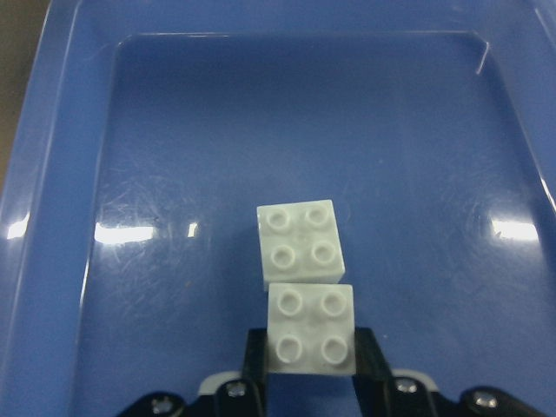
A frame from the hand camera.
Q: Answer this for the image: the point at [265, 109] closer to the camera than the point at [79, 185]?
A: no
Q: What's the depth of the point at [460, 12] in this frame? Measure in centimetres.
A: 23.7 cm
Q: If you measured straight from the point at [460, 12] to the point at [242, 303] with a ruler, what would you get? Measure in centimetres.
A: 20.9 cm
Q: Would you say the point at [528, 116] or the point at [445, 290] is farther from the camera?
A: the point at [528, 116]
Q: depth check: the point at [242, 303] vs the point at [224, 164], which is farther
A: the point at [224, 164]
Q: Calculate the distance from the point at [265, 109] to the point at [528, 116]. Measure in centimetres.
A: 13.9 cm
